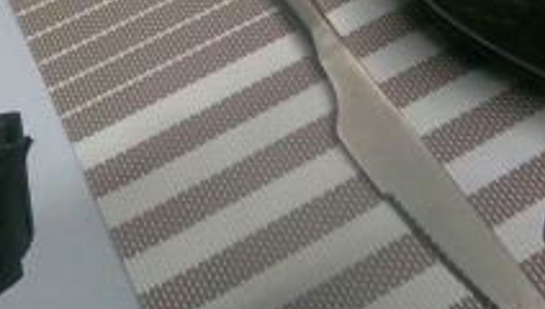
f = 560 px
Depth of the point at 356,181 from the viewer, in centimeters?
17.5 centimeters.

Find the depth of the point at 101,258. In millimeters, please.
169 millimeters.

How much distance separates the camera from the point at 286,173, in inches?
6.9 inches.

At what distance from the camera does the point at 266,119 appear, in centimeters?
18.4 centimeters.

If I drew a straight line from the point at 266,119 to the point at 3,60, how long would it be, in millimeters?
102 millimeters.

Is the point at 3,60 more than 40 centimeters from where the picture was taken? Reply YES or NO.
NO.

